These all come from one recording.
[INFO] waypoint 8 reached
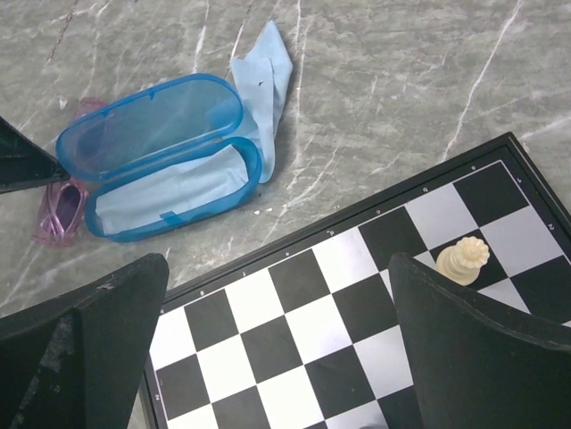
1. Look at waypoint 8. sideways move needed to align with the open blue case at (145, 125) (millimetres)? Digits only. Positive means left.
114
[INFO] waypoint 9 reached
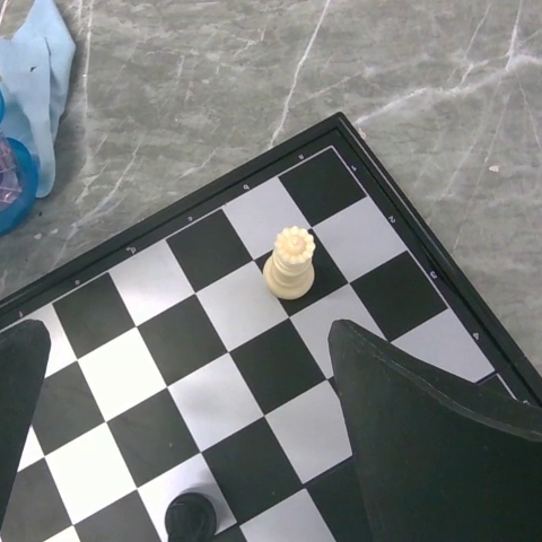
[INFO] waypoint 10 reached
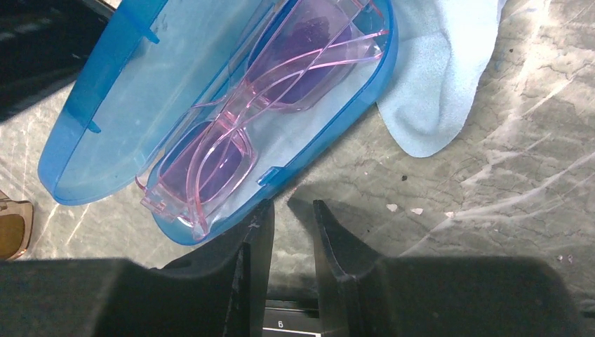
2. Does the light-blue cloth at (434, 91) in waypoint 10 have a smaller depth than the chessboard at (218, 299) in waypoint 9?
Yes
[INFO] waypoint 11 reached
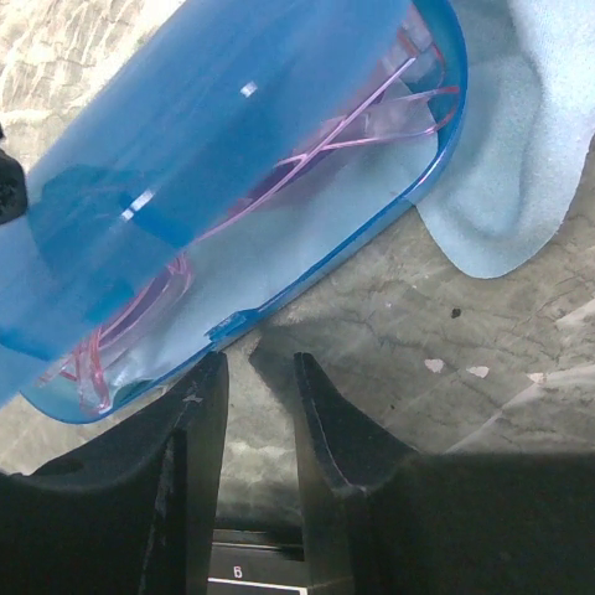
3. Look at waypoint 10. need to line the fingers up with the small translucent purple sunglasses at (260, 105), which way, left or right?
left
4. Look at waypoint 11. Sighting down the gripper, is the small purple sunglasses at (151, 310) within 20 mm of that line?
No
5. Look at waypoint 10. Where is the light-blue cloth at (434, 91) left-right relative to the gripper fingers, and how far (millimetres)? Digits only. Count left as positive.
-58
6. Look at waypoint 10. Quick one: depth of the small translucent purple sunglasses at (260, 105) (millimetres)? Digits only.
140
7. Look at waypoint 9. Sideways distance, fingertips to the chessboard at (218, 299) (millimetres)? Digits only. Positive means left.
-13
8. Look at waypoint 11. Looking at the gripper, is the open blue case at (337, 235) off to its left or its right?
right
